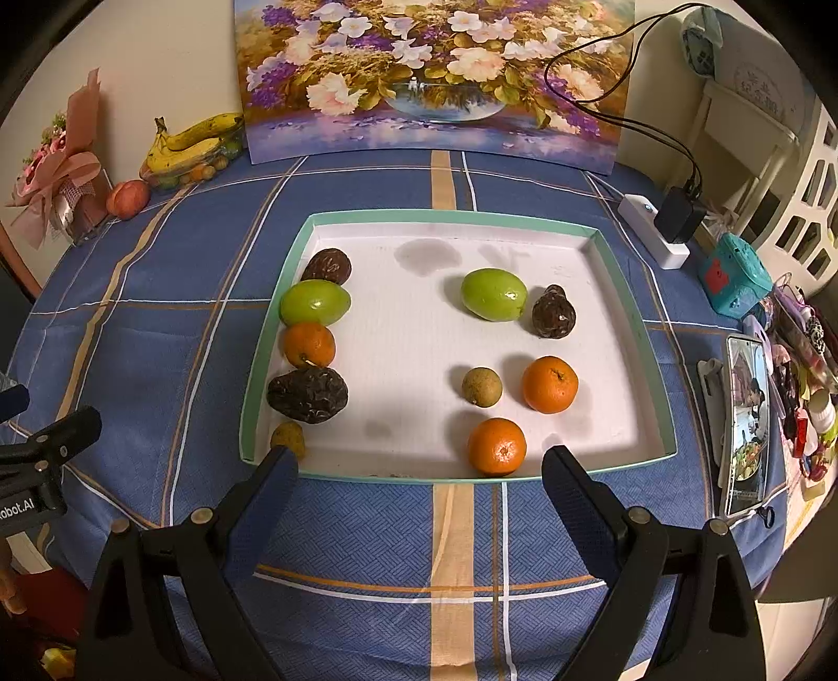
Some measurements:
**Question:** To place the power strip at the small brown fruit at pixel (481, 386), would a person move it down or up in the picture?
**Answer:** down

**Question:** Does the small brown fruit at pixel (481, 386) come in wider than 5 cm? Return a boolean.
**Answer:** false

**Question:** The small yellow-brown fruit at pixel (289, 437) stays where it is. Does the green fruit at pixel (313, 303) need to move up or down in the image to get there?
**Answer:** down

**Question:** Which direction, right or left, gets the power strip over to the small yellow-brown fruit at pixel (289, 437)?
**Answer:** left

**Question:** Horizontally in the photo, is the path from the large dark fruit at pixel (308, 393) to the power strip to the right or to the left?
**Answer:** right

